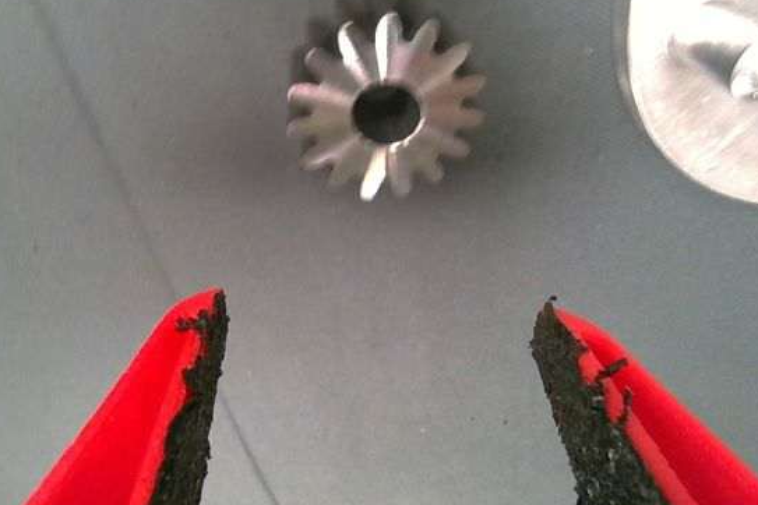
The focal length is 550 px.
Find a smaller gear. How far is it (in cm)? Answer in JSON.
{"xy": [385, 108], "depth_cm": 12.7}
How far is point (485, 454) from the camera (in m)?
0.237
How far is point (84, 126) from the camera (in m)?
0.145
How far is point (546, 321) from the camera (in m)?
0.092
